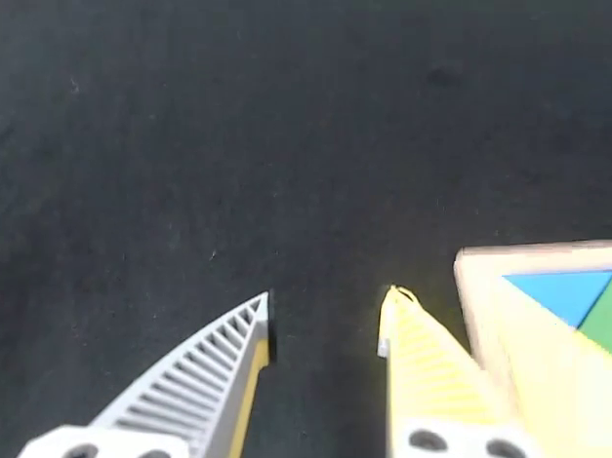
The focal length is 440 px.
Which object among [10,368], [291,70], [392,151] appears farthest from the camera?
[291,70]

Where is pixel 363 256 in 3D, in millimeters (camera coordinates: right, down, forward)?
(25, 12, 191)

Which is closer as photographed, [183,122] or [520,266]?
[520,266]

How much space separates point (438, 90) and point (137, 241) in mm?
166

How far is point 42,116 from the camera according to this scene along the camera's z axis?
23.4 cm

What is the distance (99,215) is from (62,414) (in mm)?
86

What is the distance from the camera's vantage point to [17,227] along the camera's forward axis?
8.08 inches

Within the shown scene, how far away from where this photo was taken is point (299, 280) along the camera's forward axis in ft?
0.617

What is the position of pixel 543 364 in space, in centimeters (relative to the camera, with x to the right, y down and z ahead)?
(8.6, 4.9, 16.4)

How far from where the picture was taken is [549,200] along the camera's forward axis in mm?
199

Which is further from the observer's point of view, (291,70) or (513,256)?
(291,70)

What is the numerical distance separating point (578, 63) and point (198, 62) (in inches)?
7.92

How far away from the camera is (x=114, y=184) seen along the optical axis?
8.40 inches

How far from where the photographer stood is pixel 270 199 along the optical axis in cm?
20.5

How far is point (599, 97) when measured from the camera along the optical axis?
8.74 inches

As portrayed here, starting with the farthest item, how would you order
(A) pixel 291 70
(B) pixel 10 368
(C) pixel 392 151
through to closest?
1. (A) pixel 291 70
2. (C) pixel 392 151
3. (B) pixel 10 368

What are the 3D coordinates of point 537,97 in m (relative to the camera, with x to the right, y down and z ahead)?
(0.115, -0.065, 0.224)

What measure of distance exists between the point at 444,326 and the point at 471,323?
1.0 cm

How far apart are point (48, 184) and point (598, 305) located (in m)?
0.249

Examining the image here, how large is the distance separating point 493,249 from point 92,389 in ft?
0.561

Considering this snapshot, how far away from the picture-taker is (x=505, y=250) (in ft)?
0.615

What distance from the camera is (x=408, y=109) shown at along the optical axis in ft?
0.738

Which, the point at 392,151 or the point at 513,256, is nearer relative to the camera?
the point at 513,256
